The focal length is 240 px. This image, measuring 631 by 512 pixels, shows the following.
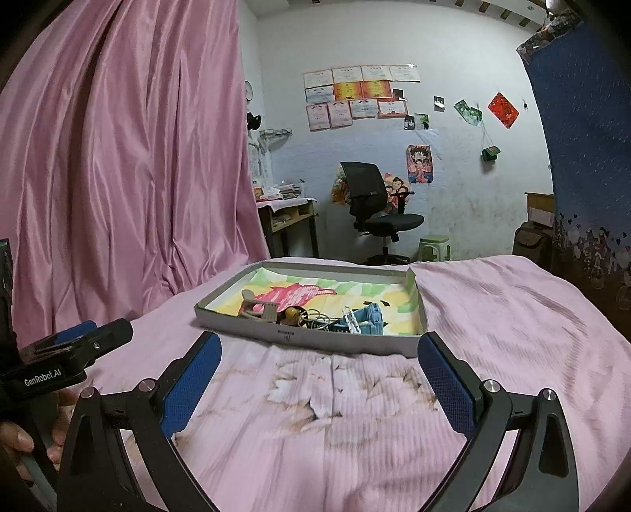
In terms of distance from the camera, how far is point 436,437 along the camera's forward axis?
144 mm

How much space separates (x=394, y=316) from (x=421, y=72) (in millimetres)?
2536

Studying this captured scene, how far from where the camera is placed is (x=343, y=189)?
2.182m

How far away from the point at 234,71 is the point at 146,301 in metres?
1.408

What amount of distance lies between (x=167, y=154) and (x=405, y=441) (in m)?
1.150

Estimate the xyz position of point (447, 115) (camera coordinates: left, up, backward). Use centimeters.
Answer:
(-125.2, 144.1, -174.8)

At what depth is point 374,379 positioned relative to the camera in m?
0.233

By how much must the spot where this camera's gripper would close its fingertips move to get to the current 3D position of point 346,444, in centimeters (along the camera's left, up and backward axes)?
(-2.3, -11.0, -2.9)

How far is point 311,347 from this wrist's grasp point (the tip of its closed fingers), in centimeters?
19.4

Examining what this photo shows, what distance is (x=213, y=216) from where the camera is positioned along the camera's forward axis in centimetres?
107.1

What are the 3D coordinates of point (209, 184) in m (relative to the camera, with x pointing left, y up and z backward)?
(0.542, 0.404, -1.084)

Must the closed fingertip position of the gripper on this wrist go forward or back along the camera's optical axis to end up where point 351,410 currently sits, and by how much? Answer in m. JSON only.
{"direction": "forward", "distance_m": 0.071}

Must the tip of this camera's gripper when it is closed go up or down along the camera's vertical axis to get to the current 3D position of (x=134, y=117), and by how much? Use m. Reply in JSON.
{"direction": "up", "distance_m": 0.522}

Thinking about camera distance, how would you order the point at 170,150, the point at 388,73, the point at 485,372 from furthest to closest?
1. the point at 388,73
2. the point at 170,150
3. the point at 485,372

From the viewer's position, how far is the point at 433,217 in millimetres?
2079

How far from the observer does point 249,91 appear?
5.590 ft

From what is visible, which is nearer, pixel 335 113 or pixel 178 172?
pixel 178 172

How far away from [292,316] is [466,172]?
2.318 metres

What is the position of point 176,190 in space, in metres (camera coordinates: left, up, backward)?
(0.618, 0.327, -0.892)

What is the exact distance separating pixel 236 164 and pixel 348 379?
1.202 metres

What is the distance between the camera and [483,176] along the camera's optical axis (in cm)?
184.1

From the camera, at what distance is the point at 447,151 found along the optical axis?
1.863 m

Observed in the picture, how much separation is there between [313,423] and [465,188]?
241.2 centimetres

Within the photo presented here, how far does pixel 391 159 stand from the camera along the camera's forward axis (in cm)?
201.1

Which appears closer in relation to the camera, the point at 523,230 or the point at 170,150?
the point at 170,150

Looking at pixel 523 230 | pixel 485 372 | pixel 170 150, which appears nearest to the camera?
pixel 485 372

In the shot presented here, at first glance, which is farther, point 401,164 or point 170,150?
point 401,164
